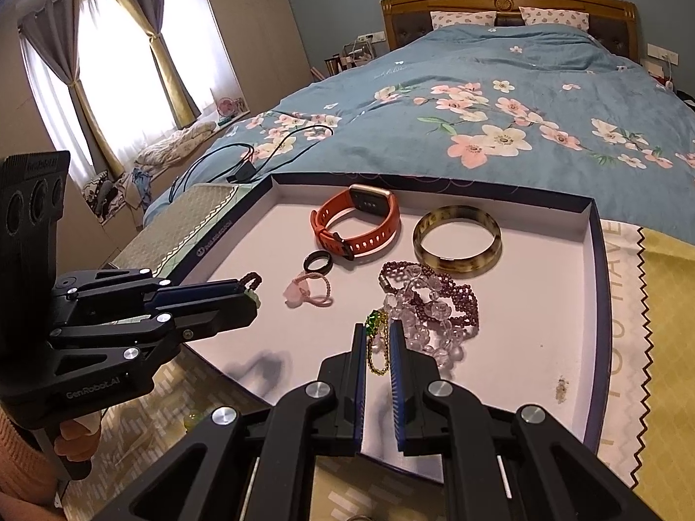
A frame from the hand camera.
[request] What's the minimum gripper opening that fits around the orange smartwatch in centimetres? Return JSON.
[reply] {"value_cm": 7}
